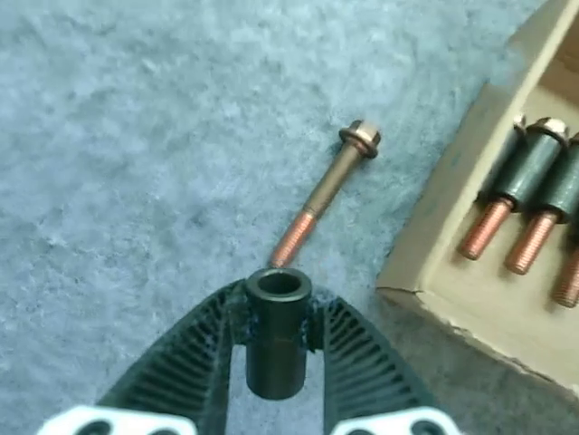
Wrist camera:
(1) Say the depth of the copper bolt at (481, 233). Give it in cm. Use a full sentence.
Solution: Measured from the camera, the copper bolt at (481, 233) is 18.2 centimeters away.
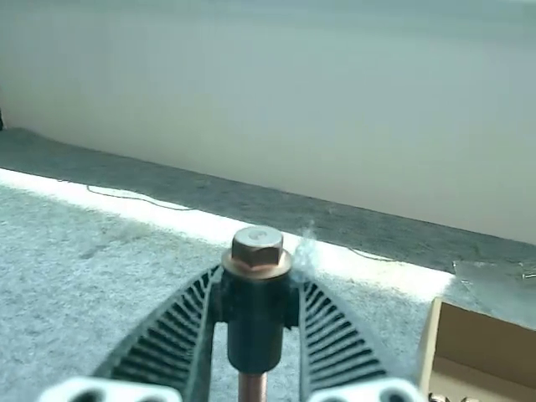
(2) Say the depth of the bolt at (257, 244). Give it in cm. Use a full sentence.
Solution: Measured from the camera, the bolt at (257, 244) is 11.1 centimeters away.
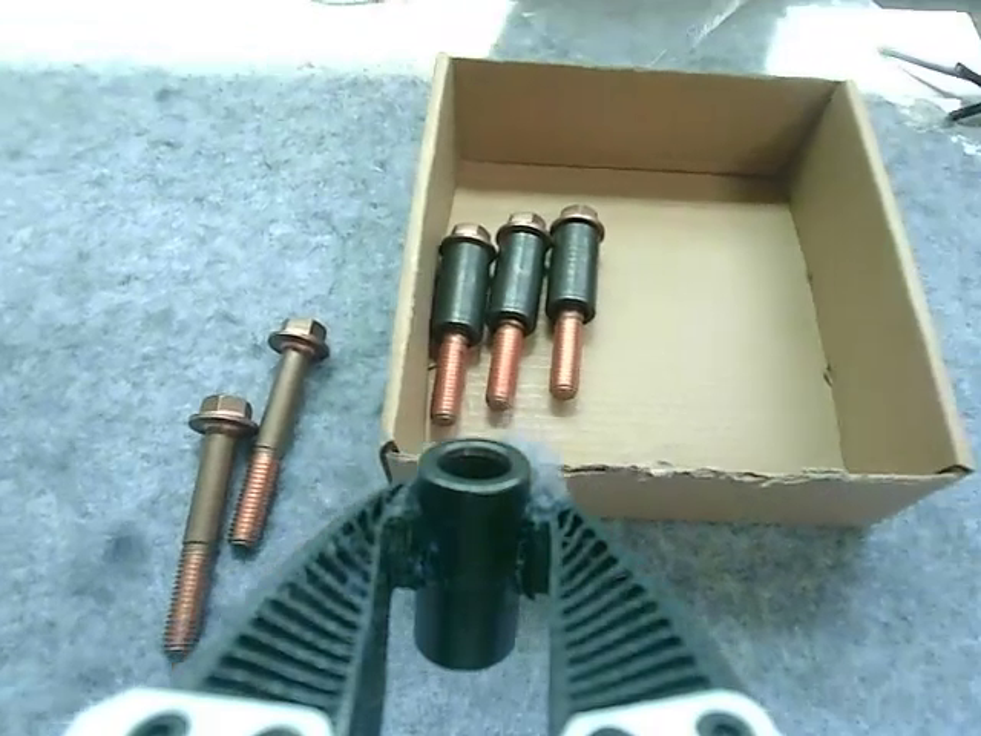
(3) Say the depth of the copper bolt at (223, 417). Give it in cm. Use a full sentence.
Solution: Measured from the camera, the copper bolt at (223, 417) is 21.2 centimeters away.
